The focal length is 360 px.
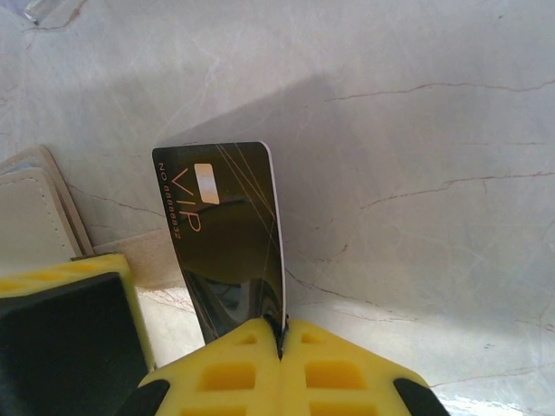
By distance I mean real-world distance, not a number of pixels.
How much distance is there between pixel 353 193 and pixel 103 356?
0.076m

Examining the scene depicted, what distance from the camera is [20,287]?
80 millimetres

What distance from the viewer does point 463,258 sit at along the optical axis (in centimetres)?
9.0

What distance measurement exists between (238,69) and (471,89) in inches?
2.20

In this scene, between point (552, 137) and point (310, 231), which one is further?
point (310, 231)

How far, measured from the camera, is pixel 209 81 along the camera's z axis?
97 millimetres

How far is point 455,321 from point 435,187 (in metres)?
0.038

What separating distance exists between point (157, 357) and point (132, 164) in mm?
80

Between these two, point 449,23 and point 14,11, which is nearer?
point 449,23

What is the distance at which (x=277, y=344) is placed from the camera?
76 mm

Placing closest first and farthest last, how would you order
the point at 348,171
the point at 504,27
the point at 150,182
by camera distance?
the point at 504,27, the point at 348,171, the point at 150,182

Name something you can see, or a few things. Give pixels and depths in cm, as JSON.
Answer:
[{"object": "dark credit card", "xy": [226, 232], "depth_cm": 10.4}]

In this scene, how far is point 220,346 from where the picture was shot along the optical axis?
7.5 cm

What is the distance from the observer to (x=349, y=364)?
7.0 cm

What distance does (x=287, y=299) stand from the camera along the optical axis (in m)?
0.113

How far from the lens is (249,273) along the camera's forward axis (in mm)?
105

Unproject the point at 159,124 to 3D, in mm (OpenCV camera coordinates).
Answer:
(-35, -25, 107)

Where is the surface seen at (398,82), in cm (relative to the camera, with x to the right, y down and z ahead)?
(2.8, -2.9, 8.2)
